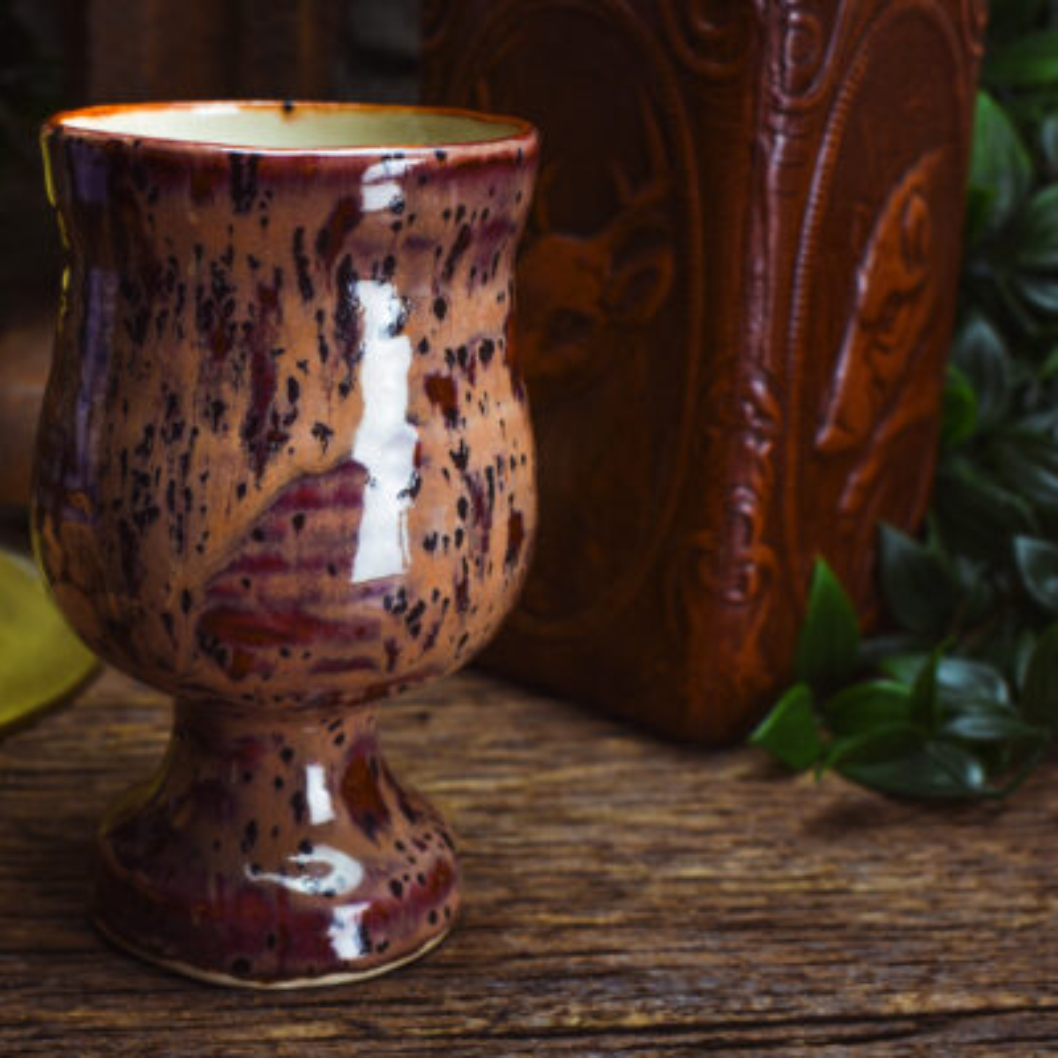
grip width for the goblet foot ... 5.9 centimetres
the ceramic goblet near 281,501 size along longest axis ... 13.7 centimetres
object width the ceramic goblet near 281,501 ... 7.7 centimetres
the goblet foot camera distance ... 42.1 centimetres
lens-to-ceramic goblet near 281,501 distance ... 38.9 centimetres
